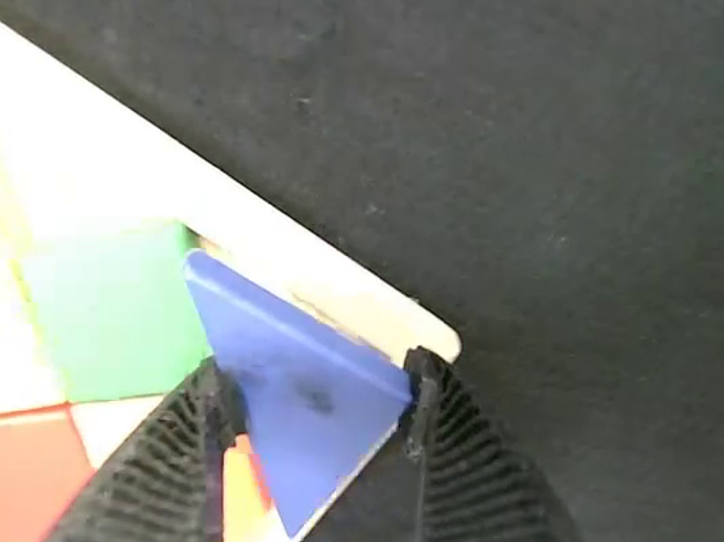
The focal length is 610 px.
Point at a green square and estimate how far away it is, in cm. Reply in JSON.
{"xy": [118, 321], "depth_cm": 12.6}
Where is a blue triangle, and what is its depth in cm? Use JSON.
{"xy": [323, 396], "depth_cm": 12.0}
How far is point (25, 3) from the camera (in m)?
0.107
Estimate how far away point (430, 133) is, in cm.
11.7
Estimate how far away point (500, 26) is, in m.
0.111
